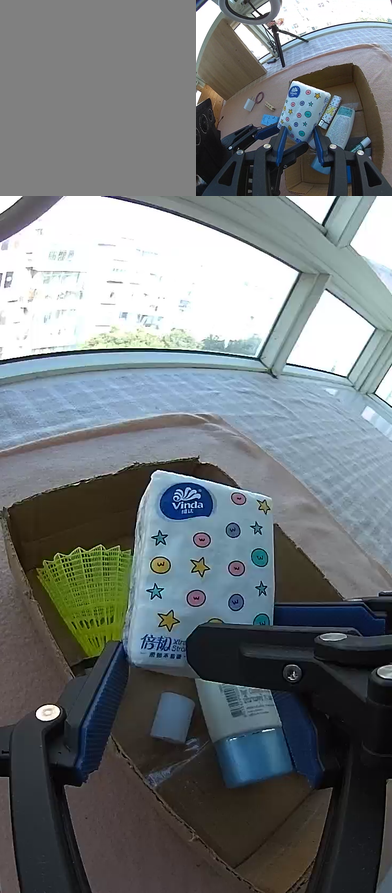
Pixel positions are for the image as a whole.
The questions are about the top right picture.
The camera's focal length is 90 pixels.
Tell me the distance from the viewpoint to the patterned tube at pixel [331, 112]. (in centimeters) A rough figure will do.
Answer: 19 cm.
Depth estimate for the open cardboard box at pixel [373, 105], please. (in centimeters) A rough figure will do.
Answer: 12 cm.
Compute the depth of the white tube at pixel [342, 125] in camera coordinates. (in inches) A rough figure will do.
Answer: 6 in.
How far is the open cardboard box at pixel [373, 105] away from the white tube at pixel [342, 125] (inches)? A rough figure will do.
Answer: 3 in.
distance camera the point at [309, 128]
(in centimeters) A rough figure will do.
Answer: 10 cm.
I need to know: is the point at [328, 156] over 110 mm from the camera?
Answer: No.
